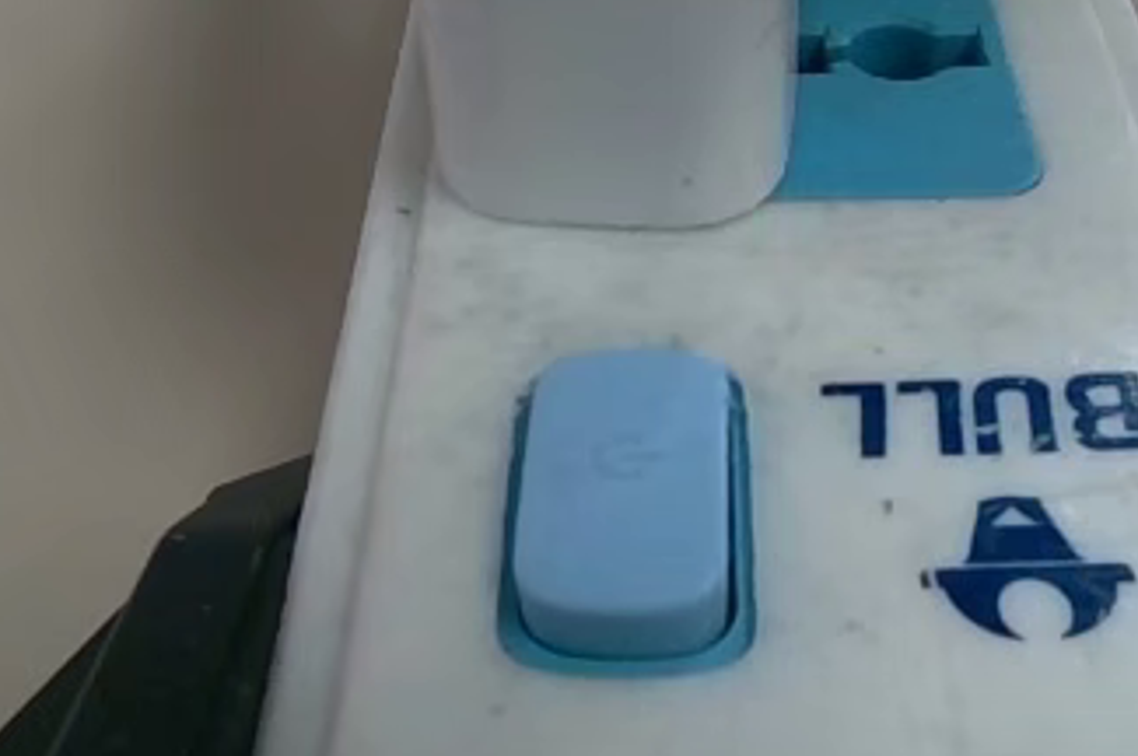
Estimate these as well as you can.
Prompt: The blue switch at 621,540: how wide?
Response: Best guess: 1.1 cm.

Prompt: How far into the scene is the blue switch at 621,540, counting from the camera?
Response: I'd say 7.0 cm.

